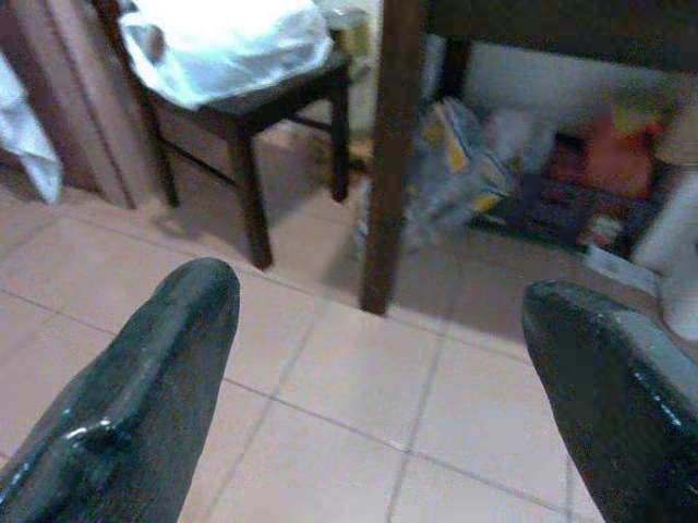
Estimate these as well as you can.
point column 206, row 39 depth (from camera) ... 0.778 metres
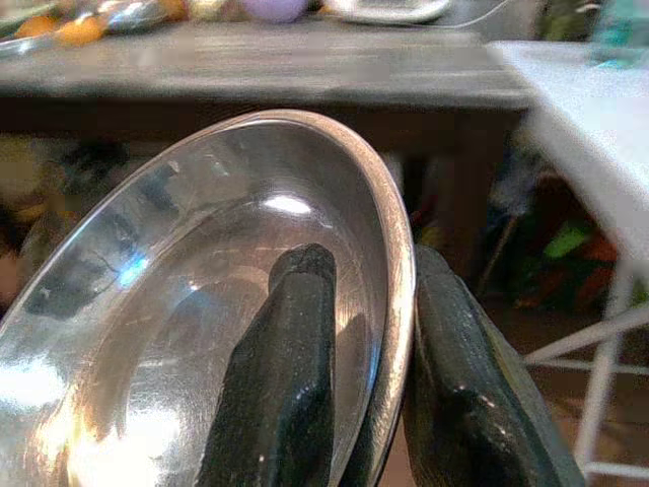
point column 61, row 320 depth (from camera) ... 0.170 metres
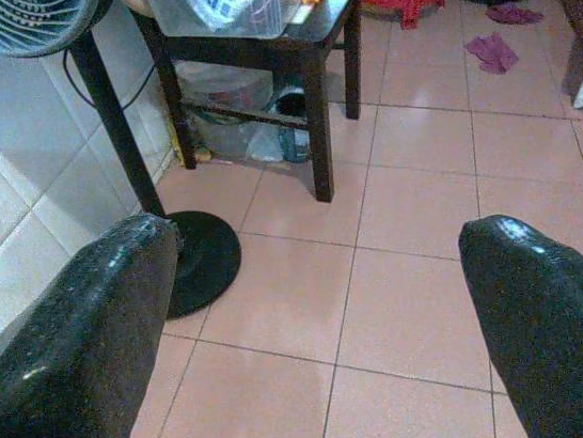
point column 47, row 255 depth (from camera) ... 0.822 metres
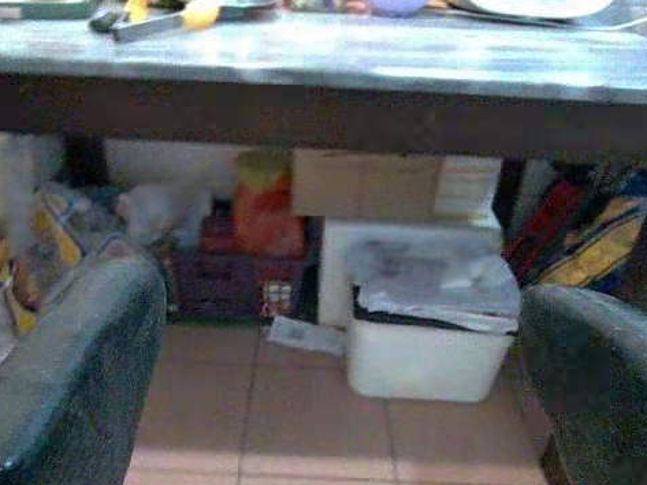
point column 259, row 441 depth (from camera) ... 1.001 metres
